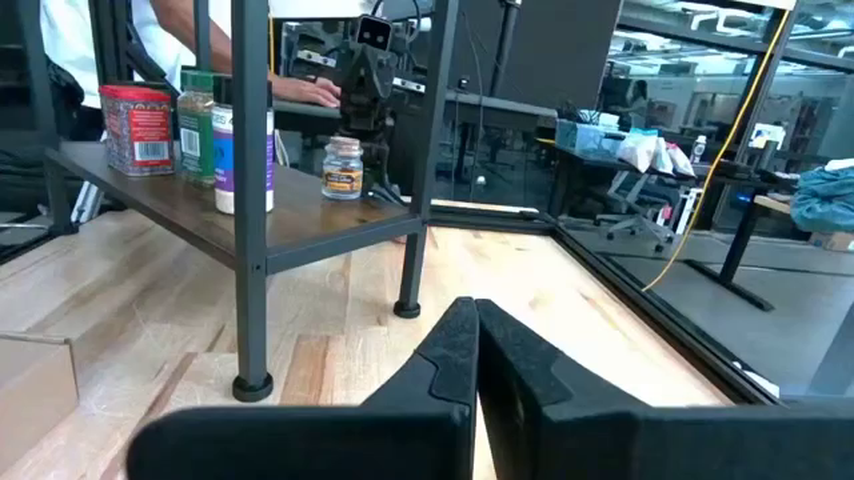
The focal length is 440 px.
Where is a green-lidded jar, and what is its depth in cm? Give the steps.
Pixel: (196, 80)
Endpoints: (195, 183), (197, 71)
Apparent span = √((197 − 195)² + (183 − 71)²) = 112 px
Physical span ≈ 11.1 cm
Depth = focal length × physical span ÷ apparent span = 440 × 11.1 ÷ 112 = 43.6 cm
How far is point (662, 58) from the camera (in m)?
3.383
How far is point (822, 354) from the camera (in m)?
2.218
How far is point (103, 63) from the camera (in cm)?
61.1
